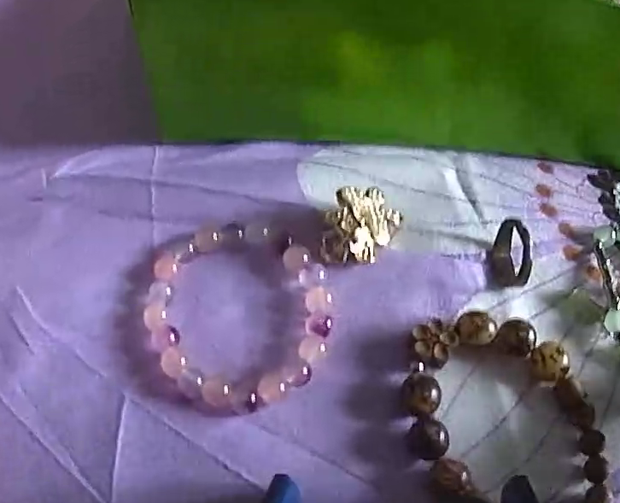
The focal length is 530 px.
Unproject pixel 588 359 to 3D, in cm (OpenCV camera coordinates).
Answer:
(8.4, 3.1, 14.1)

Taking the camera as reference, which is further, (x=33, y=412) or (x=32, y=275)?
(x=32, y=275)

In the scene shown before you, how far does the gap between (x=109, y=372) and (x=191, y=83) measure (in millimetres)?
90

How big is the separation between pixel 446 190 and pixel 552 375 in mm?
72

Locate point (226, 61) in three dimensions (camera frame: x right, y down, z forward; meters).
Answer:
(-0.026, -0.058, 0.152)

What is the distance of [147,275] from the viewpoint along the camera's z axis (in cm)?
15.3

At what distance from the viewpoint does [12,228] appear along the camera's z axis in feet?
0.537

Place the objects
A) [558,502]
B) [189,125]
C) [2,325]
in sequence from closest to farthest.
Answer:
1. [558,502]
2. [2,325]
3. [189,125]

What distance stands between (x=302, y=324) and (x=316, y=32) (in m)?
0.083

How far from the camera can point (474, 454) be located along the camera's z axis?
0.126m

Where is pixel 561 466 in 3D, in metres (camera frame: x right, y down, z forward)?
(0.069, 0.058, 0.123)

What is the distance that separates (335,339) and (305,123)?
7.5 centimetres

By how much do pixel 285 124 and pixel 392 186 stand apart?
4.2cm

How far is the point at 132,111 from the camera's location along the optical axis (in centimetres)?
19.2

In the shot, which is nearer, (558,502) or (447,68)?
(558,502)

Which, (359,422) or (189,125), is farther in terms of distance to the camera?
(189,125)

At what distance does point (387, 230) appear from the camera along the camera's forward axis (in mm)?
154

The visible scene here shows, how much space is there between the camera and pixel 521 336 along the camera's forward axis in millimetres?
136

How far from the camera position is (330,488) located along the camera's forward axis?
0.121 meters

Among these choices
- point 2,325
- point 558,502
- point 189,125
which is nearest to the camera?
point 558,502

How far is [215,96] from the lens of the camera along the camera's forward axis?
16.3cm

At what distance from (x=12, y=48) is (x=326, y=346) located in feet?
0.741

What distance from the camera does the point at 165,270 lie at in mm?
152
